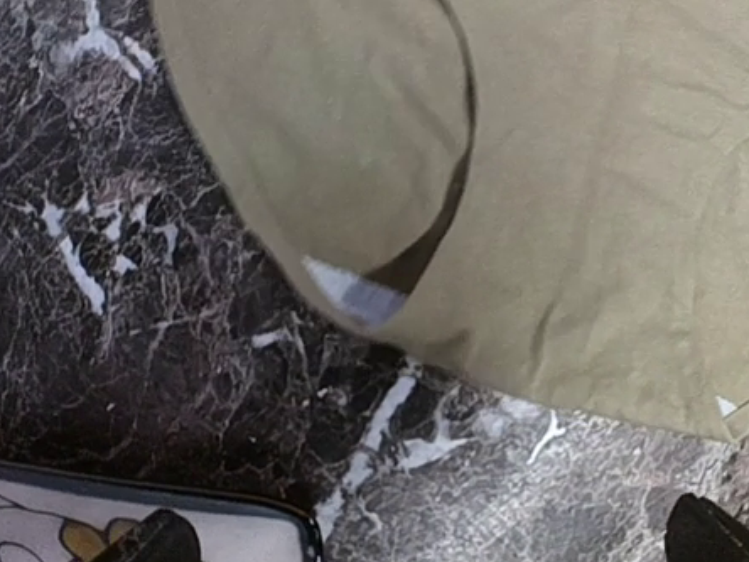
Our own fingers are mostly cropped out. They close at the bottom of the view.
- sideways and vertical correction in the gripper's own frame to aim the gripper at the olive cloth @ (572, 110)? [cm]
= 4.3 to the right; 5.4 up
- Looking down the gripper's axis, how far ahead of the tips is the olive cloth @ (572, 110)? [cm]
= 10.8
